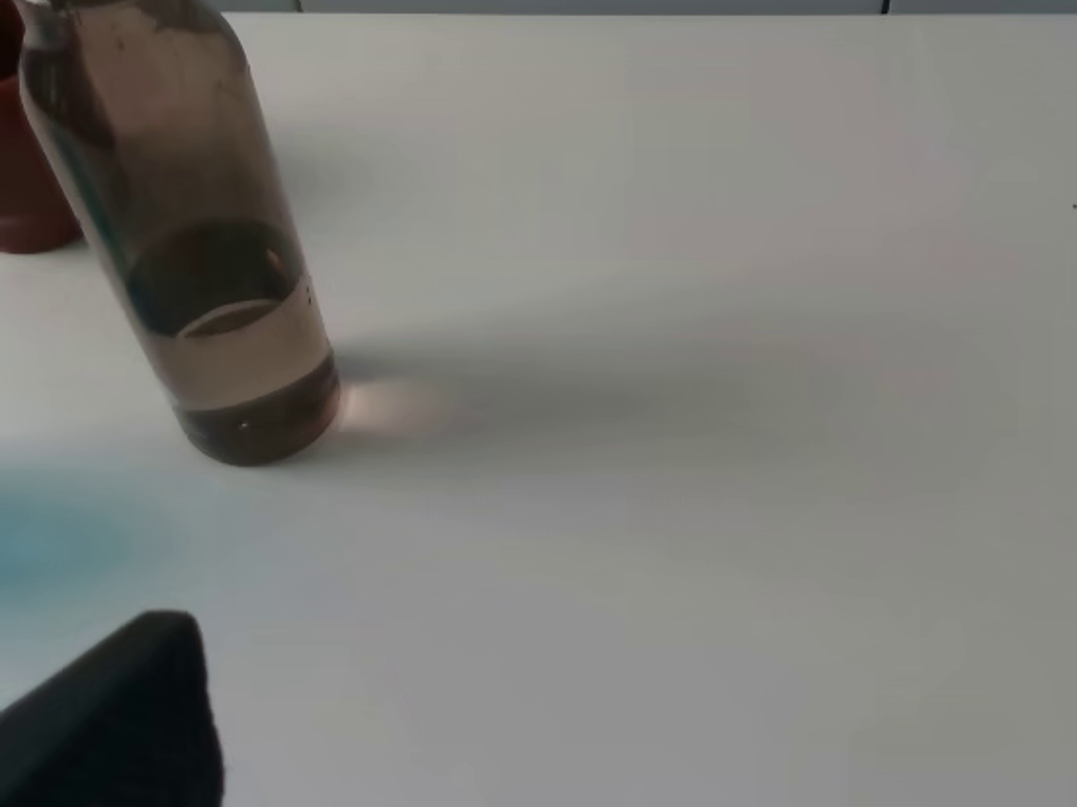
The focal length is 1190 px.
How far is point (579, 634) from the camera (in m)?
0.410
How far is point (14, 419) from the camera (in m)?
0.472
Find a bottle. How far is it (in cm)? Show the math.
Position in the image: (172, 182)
Endpoints: (72, 210), (263, 115)
Size in the image = √((263 - 72)² + (210 - 115)²) = 213 px
True size ≈ 6.3 cm
Distance from the camera = focal length × true size / size in the image = 1190 × 6.3 / 213 = 35.2 cm
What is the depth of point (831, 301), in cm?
51.1
